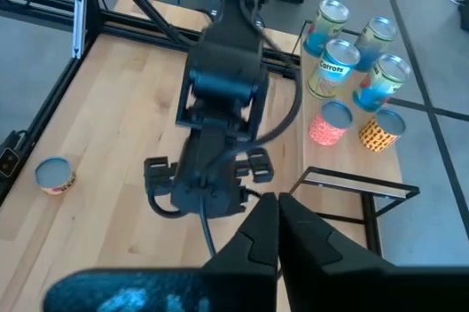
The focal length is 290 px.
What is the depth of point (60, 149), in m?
0.585
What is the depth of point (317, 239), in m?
0.068
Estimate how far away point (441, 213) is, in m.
1.744
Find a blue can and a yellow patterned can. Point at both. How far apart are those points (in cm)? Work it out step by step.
Blue can: pixel (388, 75), depth ≈ 53.4 cm
Yellow patterned can: pixel (382, 131), depth ≈ 51.7 cm
Offset in the image plane ≈ 10.8 cm
Depth offset = 53.4 − 51.7 = 1.7 cm
Distance = √(offset in the image plane² + depth offset²) = √(10.8² + 1.7²) = 10.9 cm
